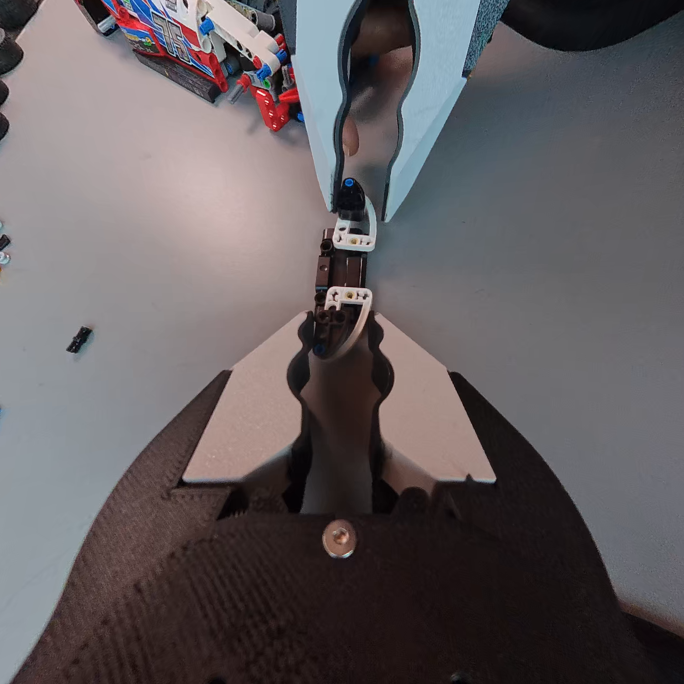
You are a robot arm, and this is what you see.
In camera coordinates, the point at [31, 224] has a depth of 20 cm.
The camera is separated from the point at [361, 291] by 15 cm.
From the lens, the point at [159, 88] is about 23 cm away.
The point at [577, 675] is at a depth of 4 cm.
